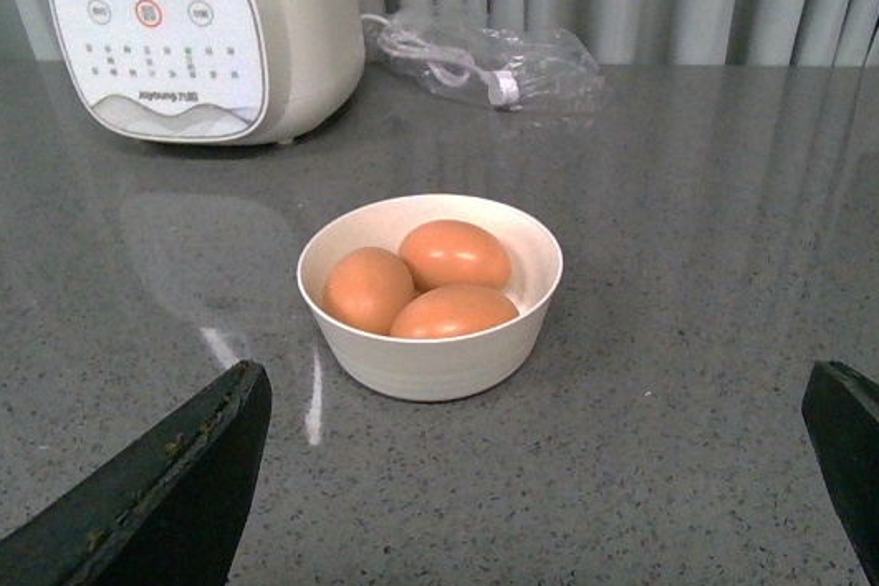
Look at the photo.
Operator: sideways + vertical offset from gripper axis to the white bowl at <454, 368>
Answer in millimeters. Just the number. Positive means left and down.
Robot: 15, 108
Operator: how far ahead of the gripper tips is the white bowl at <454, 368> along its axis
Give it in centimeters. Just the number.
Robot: 12.3
